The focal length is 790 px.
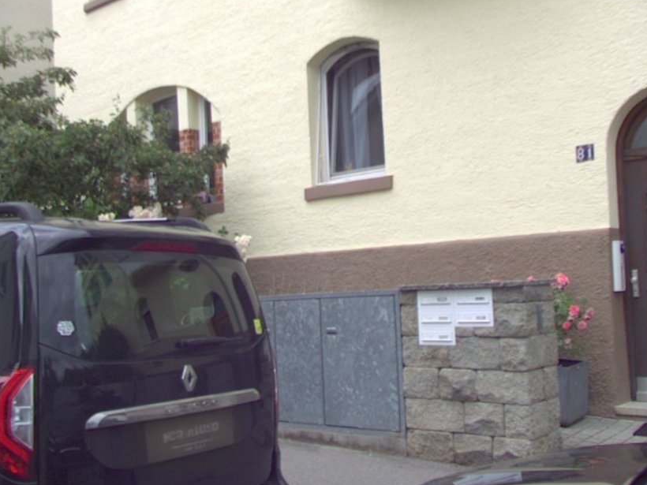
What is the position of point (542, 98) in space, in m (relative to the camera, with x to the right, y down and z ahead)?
(2.03, -1.29, 7.45)

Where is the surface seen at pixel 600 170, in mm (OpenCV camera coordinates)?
(2445, -616, 7110)

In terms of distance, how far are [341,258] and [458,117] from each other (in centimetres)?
195

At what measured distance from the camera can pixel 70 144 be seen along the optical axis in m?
8.25

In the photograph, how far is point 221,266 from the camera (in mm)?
3774

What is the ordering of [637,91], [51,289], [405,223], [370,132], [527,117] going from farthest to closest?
1. [370,132]
2. [405,223]
3. [527,117]
4. [637,91]
5. [51,289]

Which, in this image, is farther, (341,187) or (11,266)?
(341,187)

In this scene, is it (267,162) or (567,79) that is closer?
(567,79)

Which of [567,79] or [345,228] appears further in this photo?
[345,228]

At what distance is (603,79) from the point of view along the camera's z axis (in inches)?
280

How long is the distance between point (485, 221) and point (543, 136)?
0.94 metres

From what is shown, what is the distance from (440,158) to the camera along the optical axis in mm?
8100

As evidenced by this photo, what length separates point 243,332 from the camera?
12.4ft

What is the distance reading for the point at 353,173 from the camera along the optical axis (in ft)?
29.8

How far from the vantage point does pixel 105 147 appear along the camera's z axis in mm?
8135

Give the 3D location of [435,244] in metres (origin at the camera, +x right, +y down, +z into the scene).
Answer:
(1.14, 0.02, 8.07)

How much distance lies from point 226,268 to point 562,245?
4365 millimetres

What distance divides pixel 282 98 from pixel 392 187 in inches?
74.5

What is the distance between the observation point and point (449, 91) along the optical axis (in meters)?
8.06

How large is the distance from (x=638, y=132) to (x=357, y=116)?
333cm

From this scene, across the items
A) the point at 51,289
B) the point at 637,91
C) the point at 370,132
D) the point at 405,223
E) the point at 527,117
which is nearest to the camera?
the point at 51,289

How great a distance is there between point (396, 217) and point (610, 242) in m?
2.23

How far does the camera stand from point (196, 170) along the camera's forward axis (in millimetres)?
8774
